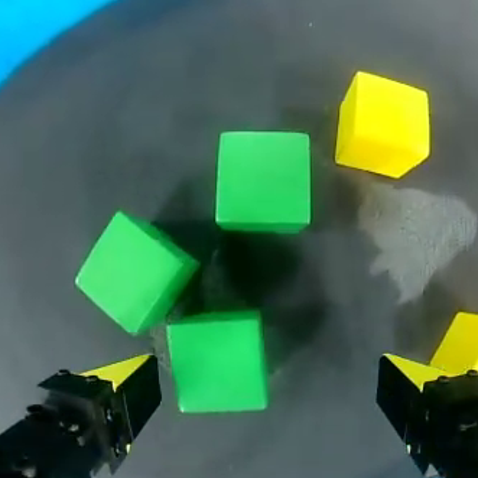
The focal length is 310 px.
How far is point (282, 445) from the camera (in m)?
0.112
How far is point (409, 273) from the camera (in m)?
0.117
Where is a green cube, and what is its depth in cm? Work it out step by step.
Position in the image: (264, 168)
Endpoints: (217, 180), (309, 183)
Apparent span = sqrt((309 - 217)**2 + (183 - 180)**2) = 92 px
Real span ~ 2.8 cm
Distance = focal length * real span / apparent span = 310 * 2.8 / 92 = 9.4 cm
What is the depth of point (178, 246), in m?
0.114
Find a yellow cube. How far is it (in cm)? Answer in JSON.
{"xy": [383, 124], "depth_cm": 9.4}
